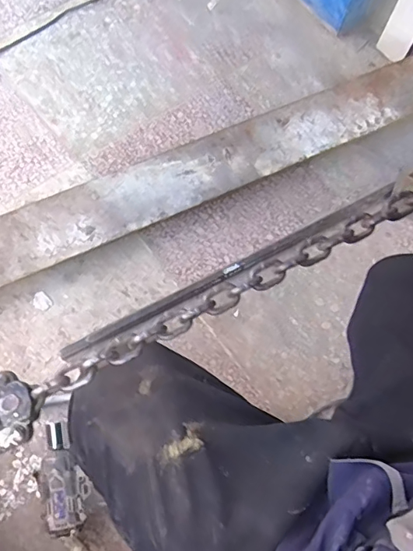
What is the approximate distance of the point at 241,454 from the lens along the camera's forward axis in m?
0.50

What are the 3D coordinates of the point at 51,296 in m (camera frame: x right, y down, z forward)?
(-0.294, 0.039, 0.914)

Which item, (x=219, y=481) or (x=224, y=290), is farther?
(x=219, y=481)

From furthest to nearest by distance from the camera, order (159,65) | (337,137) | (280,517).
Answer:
1. (159,65)
2. (337,137)
3. (280,517)

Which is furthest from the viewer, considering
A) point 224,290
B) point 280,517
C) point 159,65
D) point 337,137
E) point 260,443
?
point 159,65

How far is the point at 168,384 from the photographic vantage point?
53.2cm

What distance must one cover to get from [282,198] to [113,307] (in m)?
0.42

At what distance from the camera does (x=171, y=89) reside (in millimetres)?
1124

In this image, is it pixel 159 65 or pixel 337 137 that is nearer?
pixel 337 137

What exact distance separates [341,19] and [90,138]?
2.212 feet

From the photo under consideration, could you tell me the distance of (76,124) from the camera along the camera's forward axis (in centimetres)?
107.1

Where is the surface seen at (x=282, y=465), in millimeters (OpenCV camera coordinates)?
(77, 193, 491)

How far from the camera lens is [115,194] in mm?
915

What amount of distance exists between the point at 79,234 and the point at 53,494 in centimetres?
44.4

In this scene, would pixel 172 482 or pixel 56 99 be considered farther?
pixel 56 99

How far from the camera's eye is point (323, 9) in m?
1.19

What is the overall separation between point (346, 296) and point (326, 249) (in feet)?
2.06

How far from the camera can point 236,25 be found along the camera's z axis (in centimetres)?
120.3

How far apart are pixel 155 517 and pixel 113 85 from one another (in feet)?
3.12

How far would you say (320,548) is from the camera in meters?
0.39

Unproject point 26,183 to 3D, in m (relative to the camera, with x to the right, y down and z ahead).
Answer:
(-0.376, -0.193, 1.007)

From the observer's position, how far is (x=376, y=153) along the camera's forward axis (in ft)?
3.55

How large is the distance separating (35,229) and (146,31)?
0.63 m
